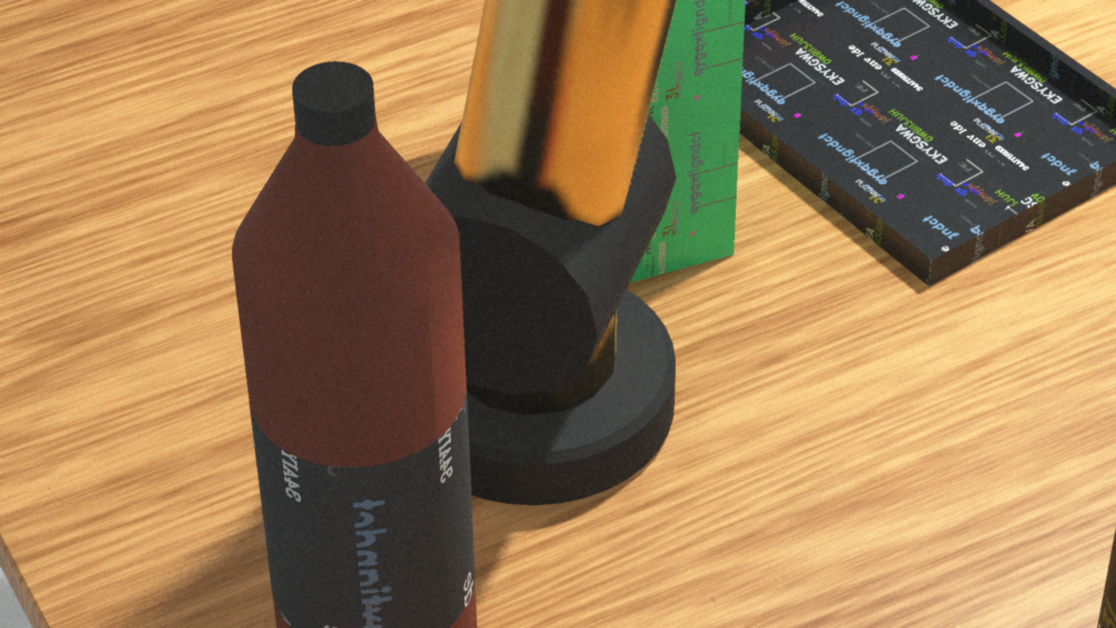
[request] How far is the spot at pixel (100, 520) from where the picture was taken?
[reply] approximately 1.30 metres
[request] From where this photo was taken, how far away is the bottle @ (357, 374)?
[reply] approximately 1.07 metres
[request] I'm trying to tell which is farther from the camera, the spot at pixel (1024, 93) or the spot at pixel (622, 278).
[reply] the spot at pixel (1024, 93)
